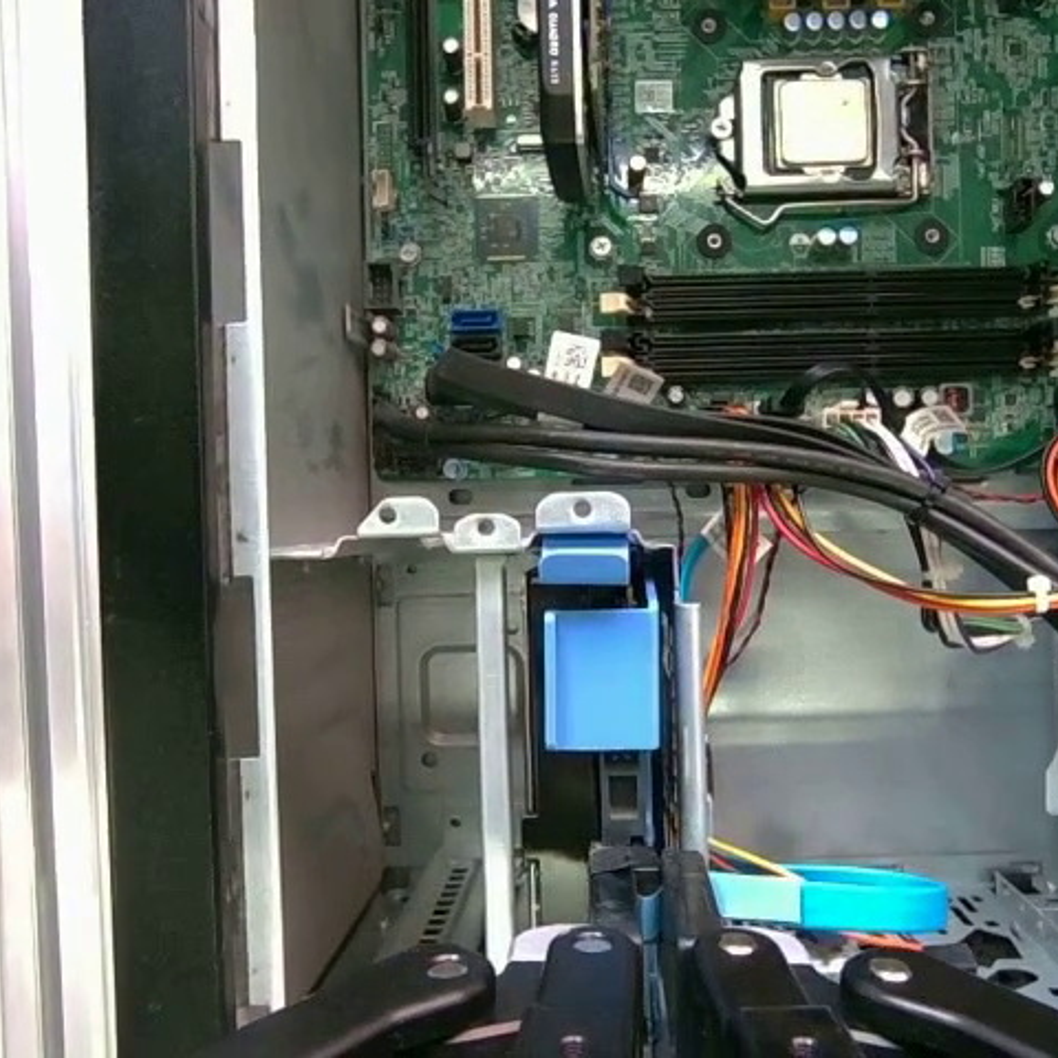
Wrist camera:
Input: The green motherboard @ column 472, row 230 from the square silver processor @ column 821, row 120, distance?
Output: 124 mm.
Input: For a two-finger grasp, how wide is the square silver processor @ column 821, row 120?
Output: 33 mm.
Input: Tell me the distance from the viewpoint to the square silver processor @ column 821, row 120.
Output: 294 mm.
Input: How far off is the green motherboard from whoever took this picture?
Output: 302 mm.
